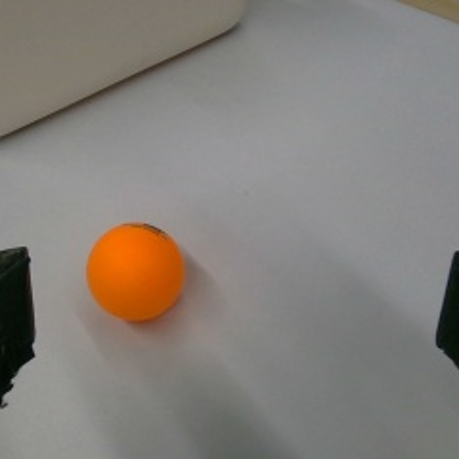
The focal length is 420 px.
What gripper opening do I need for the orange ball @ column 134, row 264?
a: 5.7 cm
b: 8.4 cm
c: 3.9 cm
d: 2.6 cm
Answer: c: 3.9 cm
